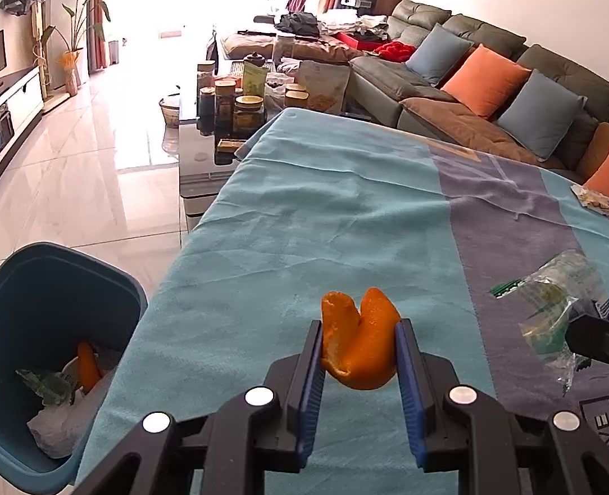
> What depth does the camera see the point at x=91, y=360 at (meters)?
0.317
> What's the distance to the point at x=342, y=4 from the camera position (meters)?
2.852
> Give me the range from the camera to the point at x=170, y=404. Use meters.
0.144
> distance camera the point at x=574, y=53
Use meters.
1.281
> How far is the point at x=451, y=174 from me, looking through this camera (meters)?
0.339
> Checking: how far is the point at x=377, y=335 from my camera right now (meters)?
0.109
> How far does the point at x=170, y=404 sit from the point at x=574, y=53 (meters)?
2.264
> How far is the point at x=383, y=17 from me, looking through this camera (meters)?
2.591
